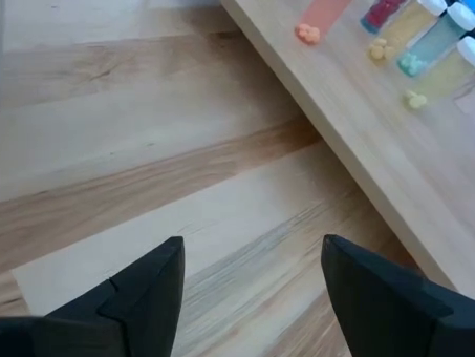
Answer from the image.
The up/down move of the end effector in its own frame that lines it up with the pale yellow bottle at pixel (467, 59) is 6.3 cm up.
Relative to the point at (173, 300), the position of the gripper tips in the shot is higher.
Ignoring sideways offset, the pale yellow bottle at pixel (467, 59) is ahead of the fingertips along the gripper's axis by 16.6 cm.
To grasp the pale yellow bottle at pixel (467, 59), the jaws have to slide right.
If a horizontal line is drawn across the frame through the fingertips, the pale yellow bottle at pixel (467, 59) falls above it.
